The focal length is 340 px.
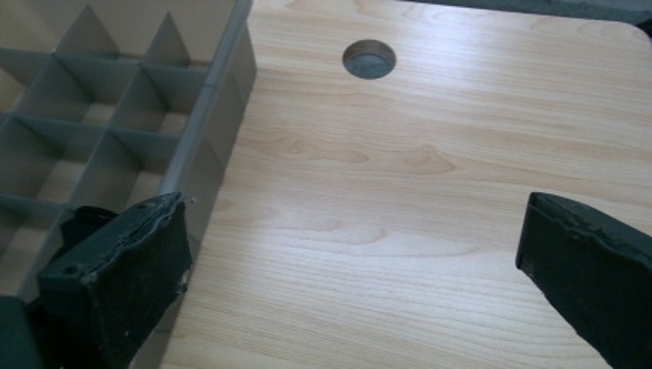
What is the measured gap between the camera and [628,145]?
260 mm

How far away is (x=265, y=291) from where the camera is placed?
22.5 cm

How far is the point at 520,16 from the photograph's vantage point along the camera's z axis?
1.075 feet

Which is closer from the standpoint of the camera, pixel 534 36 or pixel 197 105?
pixel 197 105

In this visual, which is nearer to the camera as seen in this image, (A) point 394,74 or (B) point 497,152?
(B) point 497,152

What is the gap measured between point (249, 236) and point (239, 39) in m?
0.136

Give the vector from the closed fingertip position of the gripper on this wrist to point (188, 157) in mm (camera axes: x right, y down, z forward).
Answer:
(-84, -21, 70)

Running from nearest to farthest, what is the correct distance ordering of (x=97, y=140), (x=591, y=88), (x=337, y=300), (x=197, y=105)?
(x=197, y=105), (x=337, y=300), (x=97, y=140), (x=591, y=88)

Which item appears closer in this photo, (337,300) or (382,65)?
(337,300)

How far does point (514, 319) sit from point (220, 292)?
0.192 meters

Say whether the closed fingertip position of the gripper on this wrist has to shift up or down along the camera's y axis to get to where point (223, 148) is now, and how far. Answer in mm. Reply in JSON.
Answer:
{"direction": "up", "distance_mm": 34}

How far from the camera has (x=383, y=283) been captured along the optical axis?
223 mm

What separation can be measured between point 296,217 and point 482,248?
0.435ft

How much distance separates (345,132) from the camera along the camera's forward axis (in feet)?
0.908

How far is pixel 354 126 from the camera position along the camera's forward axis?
0.279 metres

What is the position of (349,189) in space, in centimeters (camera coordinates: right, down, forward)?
(1.9, 0.4, 25.5)

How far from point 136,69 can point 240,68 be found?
0.077 meters

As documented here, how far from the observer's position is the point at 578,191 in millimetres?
245

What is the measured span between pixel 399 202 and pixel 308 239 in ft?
0.237

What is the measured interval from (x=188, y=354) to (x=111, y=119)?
168 mm

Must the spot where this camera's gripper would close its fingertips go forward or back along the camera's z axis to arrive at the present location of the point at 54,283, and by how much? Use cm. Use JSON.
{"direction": "back", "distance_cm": 6.0}

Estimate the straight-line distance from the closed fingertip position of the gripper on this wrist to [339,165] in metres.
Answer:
0.153

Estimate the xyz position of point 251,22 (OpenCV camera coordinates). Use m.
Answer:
(-0.076, -0.166, 0.340)

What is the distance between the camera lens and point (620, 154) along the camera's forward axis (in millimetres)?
257

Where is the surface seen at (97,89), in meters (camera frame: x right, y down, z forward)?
(-0.196, -0.081, 0.285)

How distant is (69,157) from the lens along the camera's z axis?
27.7cm

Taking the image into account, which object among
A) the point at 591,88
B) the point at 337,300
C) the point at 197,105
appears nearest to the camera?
the point at 197,105
